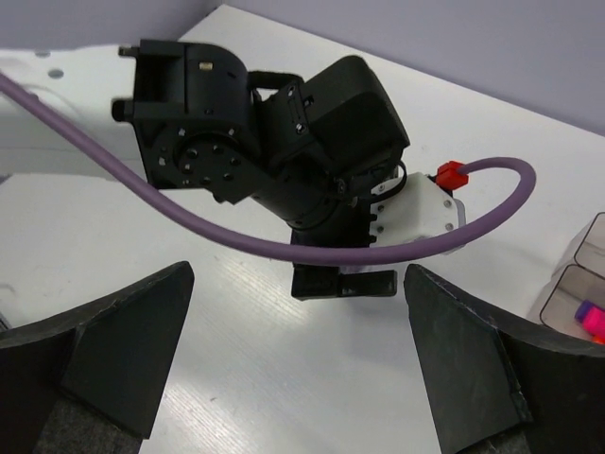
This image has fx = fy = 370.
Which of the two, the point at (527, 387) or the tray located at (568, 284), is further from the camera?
The tray located at (568, 284).
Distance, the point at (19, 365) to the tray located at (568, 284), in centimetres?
50.2cm.
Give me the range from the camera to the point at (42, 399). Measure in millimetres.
68mm.
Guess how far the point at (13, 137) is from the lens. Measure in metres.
0.177m.
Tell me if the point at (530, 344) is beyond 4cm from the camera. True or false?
True.
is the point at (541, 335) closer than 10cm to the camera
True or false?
True.
